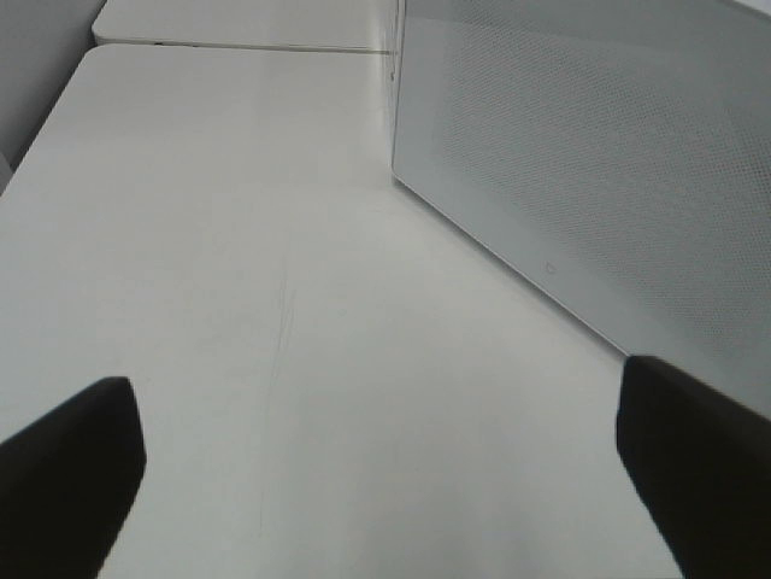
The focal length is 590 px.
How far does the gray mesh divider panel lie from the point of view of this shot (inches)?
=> approximately 14.0 inches
